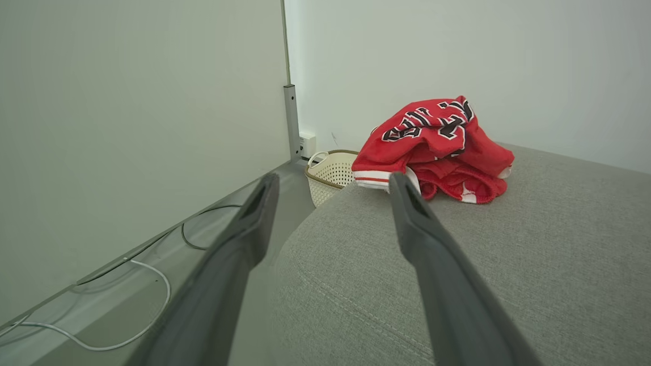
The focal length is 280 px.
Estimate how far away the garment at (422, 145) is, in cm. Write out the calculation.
Actual span ≈ 17.1 cm
Edge pixels: (367, 141), (511, 153)
Apparent span = √((511 − 367)² + (153 − 141)²) = 144 px
Depth = focal length × actual span ÷ apparent span = 280 × 17.1 ÷ 144 = 33.2 cm
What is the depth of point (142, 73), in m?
0.587
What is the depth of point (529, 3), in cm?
55.2
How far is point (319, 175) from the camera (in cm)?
92.7
